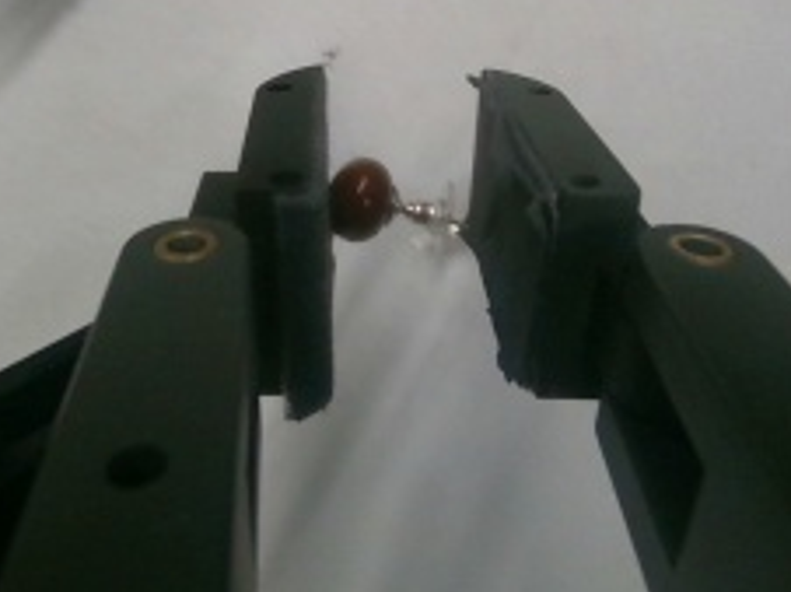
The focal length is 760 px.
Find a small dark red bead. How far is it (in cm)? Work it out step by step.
Location: (362, 194)
Endpoints: (362, 159), (362, 239)
Apparent size = 239 - 159 = 80 px
Actual size ≈ 1.1 cm
Distance from the camera = focal length · actual size / apparent size = 760 · 1.1 / 80 = 10.5 cm
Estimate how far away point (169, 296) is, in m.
0.070
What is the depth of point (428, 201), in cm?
14.8
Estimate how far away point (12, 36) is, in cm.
15.6
